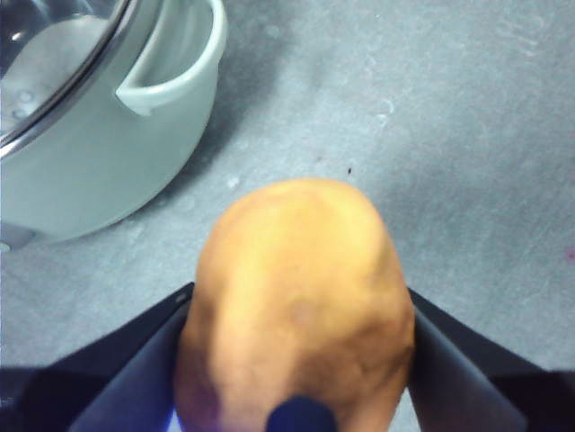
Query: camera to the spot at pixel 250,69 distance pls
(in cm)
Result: Approximately 31.9 cm.
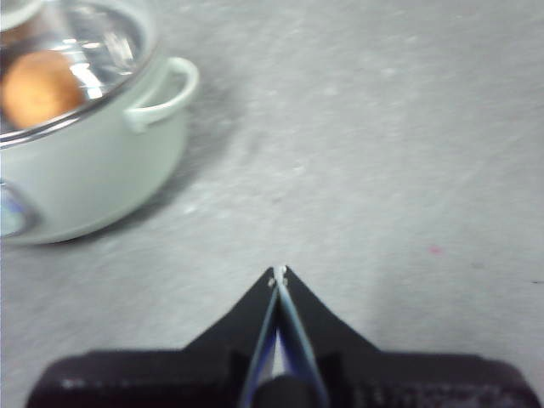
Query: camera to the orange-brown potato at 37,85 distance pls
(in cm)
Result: Approximately 33.2 cm.
